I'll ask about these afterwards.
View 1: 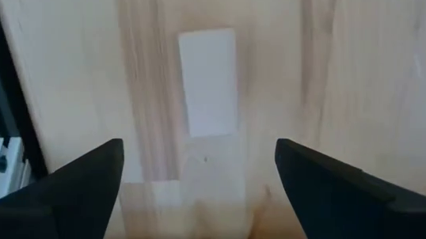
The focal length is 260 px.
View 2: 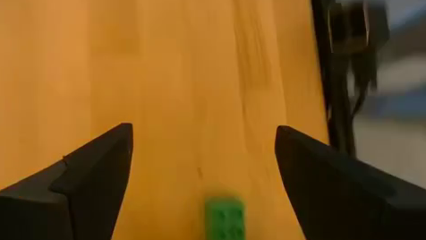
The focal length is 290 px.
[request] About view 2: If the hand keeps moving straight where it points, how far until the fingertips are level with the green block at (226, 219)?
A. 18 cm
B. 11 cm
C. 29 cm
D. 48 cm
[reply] B.
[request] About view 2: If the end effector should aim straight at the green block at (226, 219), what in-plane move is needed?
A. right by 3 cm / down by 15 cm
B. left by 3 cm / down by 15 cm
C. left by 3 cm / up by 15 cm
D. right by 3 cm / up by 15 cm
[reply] A.
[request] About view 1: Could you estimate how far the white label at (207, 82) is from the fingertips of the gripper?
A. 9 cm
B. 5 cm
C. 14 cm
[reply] B.
